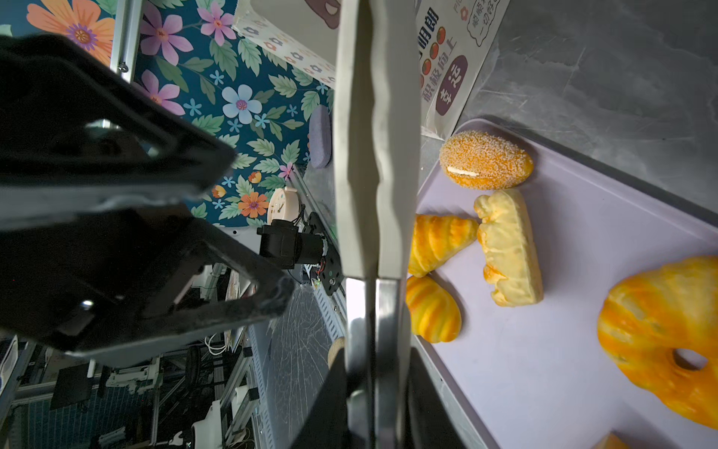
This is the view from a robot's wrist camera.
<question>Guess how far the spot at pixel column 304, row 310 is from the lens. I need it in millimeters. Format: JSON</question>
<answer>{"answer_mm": 592}</answer>
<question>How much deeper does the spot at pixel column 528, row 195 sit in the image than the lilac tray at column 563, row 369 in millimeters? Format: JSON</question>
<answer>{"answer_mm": 43}</answer>
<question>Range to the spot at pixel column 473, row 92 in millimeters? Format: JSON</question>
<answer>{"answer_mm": 351}</answer>
